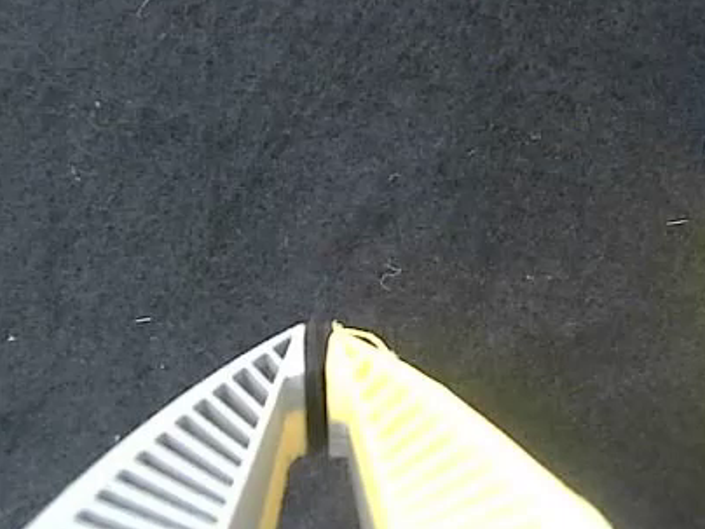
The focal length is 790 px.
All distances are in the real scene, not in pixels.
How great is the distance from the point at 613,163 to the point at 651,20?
37 millimetres

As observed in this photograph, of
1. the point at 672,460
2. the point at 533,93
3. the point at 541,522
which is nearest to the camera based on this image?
the point at 541,522

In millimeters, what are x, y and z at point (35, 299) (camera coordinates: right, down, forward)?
(-63, 7, 160)

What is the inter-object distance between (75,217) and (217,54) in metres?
0.047

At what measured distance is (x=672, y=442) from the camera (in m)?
0.151

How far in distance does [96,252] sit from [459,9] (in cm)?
9.6

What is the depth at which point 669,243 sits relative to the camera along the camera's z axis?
0.531 feet

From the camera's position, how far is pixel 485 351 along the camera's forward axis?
15.6 cm

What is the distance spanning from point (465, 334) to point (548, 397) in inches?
0.77

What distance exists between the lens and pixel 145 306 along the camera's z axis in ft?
0.524

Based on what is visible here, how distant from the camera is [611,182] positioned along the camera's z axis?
0.166 meters

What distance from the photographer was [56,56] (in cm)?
17.5

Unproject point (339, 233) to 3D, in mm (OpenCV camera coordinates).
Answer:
(-3, -6, 163)

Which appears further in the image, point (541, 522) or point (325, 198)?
point (325, 198)

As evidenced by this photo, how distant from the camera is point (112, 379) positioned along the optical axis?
0.156 metres

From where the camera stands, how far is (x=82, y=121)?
171 millimetres

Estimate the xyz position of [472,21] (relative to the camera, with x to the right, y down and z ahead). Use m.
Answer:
(0.027, -0.055, 0.177)

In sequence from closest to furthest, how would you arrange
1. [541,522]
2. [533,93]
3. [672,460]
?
[541,522] → [672,460] → [533,93]

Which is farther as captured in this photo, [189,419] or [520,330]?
[520,330]

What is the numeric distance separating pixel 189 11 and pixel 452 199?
7.4cm

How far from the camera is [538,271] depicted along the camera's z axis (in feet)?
0.527

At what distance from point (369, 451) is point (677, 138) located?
0.349 ft
